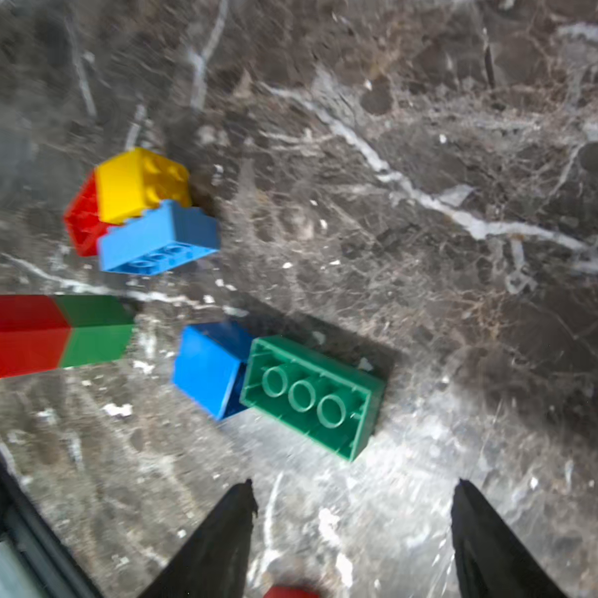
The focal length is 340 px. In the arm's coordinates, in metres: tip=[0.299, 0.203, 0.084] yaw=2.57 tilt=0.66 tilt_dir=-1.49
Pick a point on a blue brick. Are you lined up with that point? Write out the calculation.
Blue brick: pixel (172, 235)
Where the gripper would land if it went straight down: (409, 430)
Gap right in the picture ≈ -0.116 m
Gap up in the picture ≈ 0.090 m
Picture right, in the arm's axes = (cos(yaw), sin(yaw)) = (cos(2.57), sin(2.57)) = (-0.841, 0.541)
Picture up, in the arm's axes = (-sin(yaw), cos(yaw)) = (-0.541, -0.841)
Move = gap right · picture right + gap up · picture up = -0.116 · (-0.841, 0.541) + 0.090 · (-0.541, -0.841) = (0.049, -0.138) m
Goal = tip + move = (0.299, 0.203) + (0.049, -0.138) = (0.348, 0.065) m
Distance to move = √(0.049² + (-0.138)²) = 0.146 m
Lined up (within 0.02 m)? 0.146 ≥ 0.02, so no
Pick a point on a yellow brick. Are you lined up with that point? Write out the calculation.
Yellow brick: pixel (139, 179)
Where the gripper would land if it went straight down: (409, 430)
Gap right in the picture ≈ -0.141 m
Gap up in the picture ≈ 0.120 m
Picture right, in the arm's axes = (cos(yaw), sin(yaw)) = (cos(2.57), sin(2.57)) = (-0.841, 0.541)
Picture up, in the arm's axes = (-sin(yaw), cos(yaw)) = (-0.541, -0.841)
Move = gap right · picture right + gap up · picture up = -0.141 · (-0.841, 0.541) + 0.120 · (-0.541, -0.841) = (0.054, -0.177) m
Goal = tip + move = (0.299, 0.203) + (0.054, -0.177) = (0.353, 0.026) m
Distance to move = √(0.054² + (-0.177)²) = 0.185 m
Lined up (within 0.02 m)? 0.185 ≥ 0.02, so no
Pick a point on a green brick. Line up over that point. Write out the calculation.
Green brick: pixel (99, 318)
Where the gripper would land if it went straight down: (409, 430)
Gap right in the picture ≈ -0.202 m
Gap up in the picture ≈ 0.048 m
Picture right, in the arm's axes = (cos(yaw), sin(yaw)) = (cos(2.57), sin(2.57)) = (-0.841, 0.541)
Picture up, in the arm's axes = (-sin(yaw), cos(yaw)) = (-0.541, -0.841)
Move = gap right · picture right + gap up · picture up = -0.202 · (-0.841, 0.541) + 0.048 · (-0.541, -0.841) = (0.144, -0.150) m
Goal = tip + move = (0.299, 0.203) + (0.144, -0.150) = (0.443, 0.053) m
Distance to move = √(0.144² + (-0.150)²) = 0.208 m
Already lined up (within 0.02 m)? 0.208 ≥ 0.02, so no
